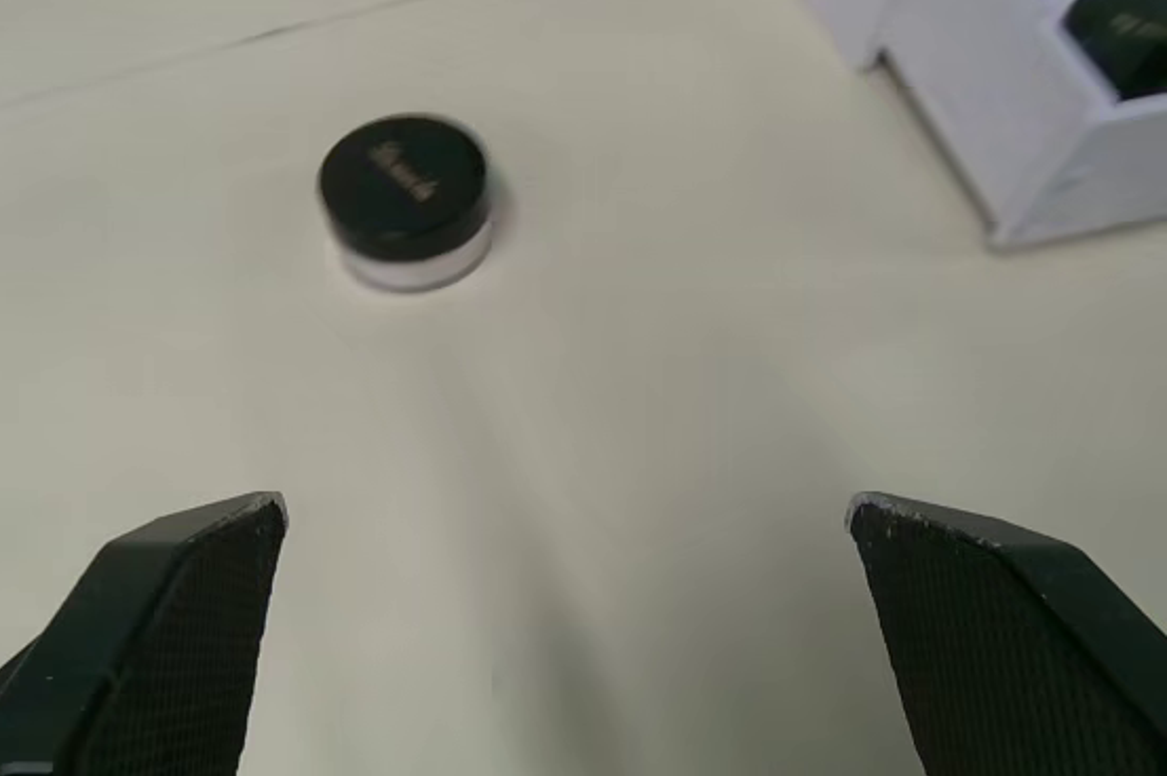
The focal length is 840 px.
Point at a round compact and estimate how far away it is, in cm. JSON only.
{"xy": [404, 195], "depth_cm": 25.6}
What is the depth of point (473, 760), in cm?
20.1
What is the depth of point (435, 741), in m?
0.204
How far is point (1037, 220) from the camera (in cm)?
24.8
